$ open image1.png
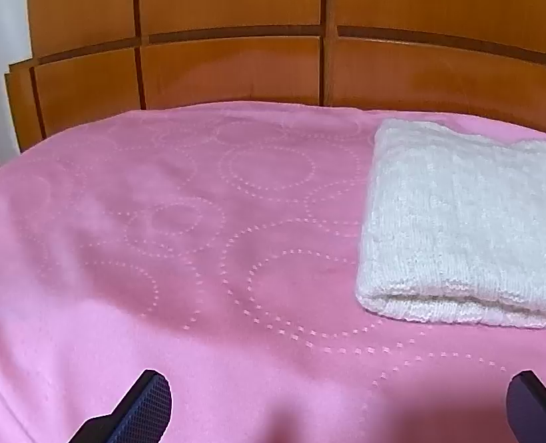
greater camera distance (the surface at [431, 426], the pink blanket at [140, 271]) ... the pink blanket at [140, 271]
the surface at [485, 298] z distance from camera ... 22.1 centimetres
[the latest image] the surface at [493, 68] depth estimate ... 51.4 centimetres
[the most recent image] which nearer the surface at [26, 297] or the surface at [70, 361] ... the surface at [70, 361]
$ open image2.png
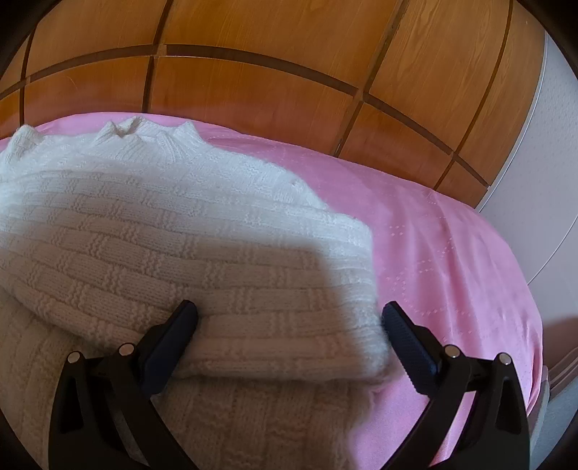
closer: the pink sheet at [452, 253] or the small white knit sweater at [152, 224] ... the small white knit sweater
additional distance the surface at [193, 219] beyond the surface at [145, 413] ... 11.1 centimetres
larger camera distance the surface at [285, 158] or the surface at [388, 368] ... the surface at [285, 158]
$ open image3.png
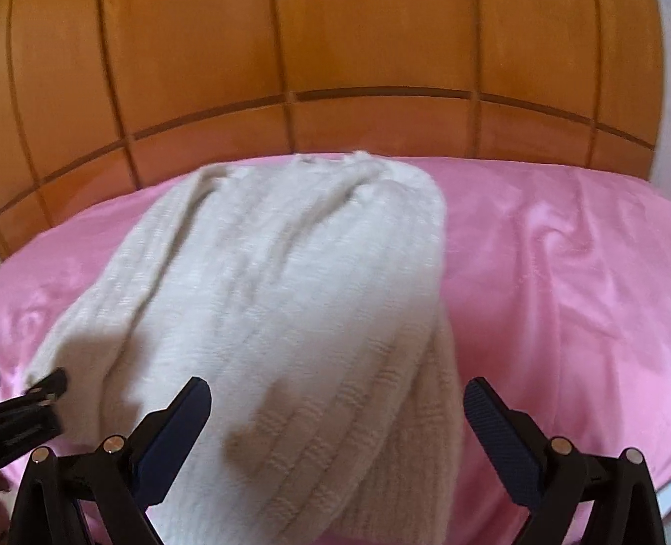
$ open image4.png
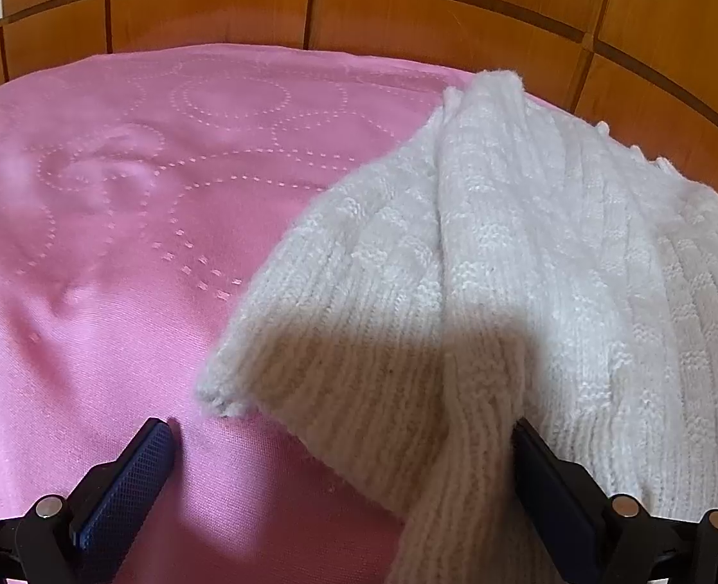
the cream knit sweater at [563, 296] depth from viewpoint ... 14.1 centimetres
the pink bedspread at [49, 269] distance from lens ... 13.3 centimetres
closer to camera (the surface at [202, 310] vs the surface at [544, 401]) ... the surface at [544, 401]
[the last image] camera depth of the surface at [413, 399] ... 11.3 centimetres
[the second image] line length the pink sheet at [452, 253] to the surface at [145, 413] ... 39.9 centimetres
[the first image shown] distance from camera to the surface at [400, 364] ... 21.6 centimetres
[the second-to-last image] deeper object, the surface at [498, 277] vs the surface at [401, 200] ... the surface at [401, 200]
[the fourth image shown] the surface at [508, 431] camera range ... 10.0 centimetres
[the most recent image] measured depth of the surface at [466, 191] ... 17.2 centimetres
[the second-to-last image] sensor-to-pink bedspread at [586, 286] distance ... 25.3 centimetres
